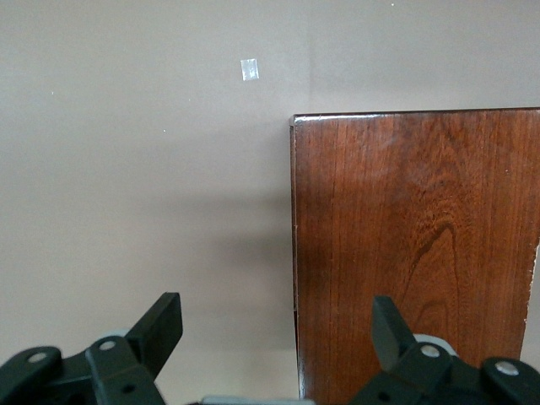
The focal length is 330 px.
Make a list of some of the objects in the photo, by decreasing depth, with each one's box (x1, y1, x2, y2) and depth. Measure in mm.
- clear tape piece: [240, 58, 259, 81], 497 mm
- brown wooden cabinet: [291, 109, 540, 404], 334 mm

